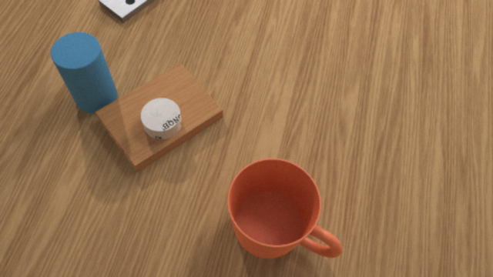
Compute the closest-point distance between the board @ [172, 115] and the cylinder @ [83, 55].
5 mm
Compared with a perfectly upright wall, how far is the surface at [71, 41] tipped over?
90 deg
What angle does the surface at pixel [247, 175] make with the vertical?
5 deg
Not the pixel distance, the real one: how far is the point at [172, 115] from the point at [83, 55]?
107 mm
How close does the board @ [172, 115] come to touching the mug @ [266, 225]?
94 mm
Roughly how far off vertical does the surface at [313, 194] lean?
5 deg
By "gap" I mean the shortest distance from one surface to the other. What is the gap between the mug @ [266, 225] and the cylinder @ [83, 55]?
186 mm
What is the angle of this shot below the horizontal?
61 deg
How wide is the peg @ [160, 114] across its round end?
42 mm
